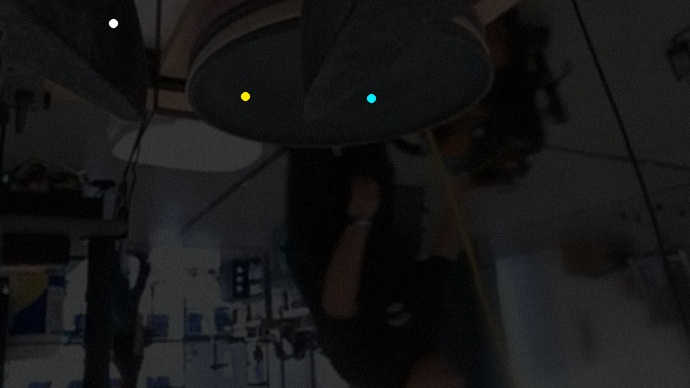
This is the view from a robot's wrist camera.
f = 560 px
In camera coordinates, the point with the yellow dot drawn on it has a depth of 15.2 in.
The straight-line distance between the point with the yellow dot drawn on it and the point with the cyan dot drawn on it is 3.7 in.
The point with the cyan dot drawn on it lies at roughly 16.6 in from the camera.
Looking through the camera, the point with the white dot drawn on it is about 3.3 in away.
